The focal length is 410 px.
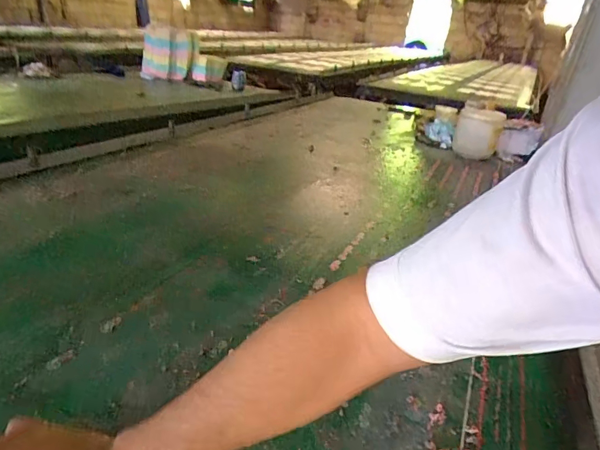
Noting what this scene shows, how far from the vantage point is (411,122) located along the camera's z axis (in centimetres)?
204.5

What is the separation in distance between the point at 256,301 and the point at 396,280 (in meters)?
0.394

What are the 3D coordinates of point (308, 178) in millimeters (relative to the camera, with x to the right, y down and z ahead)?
(25, -131, 1157)

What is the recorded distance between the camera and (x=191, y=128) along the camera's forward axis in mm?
1364

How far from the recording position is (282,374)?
312 mm

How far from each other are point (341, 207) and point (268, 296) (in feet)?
1.325

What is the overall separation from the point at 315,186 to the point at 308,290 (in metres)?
0.468

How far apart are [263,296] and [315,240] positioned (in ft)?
0.734

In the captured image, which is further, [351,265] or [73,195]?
[73,195]

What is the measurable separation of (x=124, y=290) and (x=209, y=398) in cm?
35.6

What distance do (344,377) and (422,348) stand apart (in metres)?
0.070

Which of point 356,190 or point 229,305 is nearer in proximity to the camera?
point 229,305

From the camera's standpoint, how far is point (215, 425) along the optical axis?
32.1 cm

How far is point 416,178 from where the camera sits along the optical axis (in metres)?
1.287

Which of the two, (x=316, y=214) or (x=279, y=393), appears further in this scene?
(x=316, y=214)

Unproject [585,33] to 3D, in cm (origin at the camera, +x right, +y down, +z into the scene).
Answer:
(105.6, -70.8, 151.7)

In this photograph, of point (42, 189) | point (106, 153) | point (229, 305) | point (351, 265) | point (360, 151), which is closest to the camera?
point (229, 305)

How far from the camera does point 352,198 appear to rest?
1043 mm

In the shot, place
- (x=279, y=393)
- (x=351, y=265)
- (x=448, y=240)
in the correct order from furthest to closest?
(x=351, y=265) > (x=279, y=393) > (x=448, y=240)

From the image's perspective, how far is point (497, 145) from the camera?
1565 mm

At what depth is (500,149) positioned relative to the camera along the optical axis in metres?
1.601

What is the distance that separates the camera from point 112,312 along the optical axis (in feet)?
1.936

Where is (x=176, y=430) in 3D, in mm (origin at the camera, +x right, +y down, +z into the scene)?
(-100, 166, 331)
